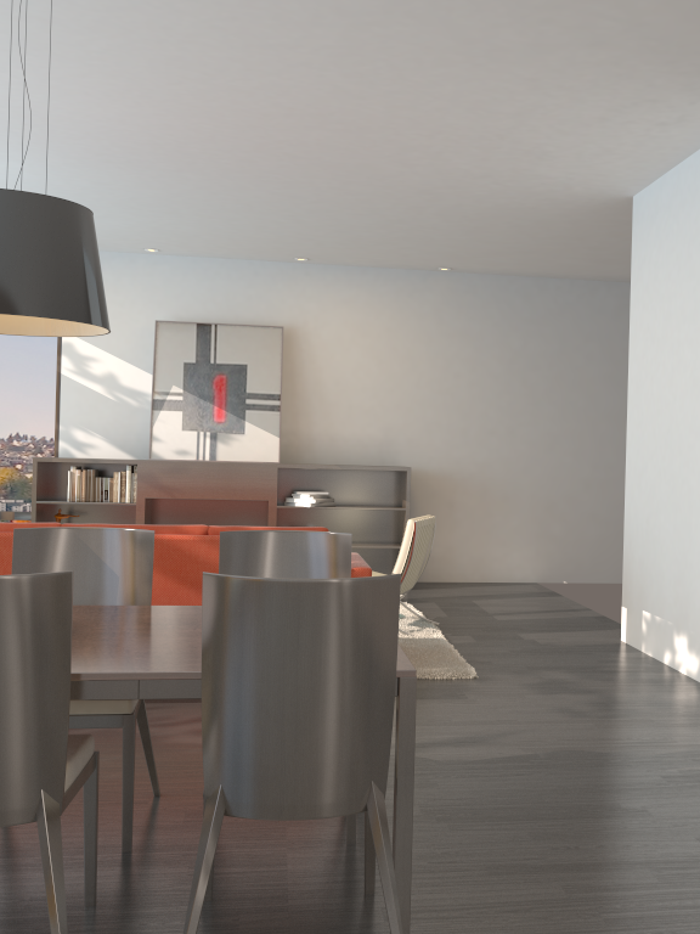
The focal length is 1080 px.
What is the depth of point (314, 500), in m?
10.203
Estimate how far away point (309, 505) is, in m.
10.203
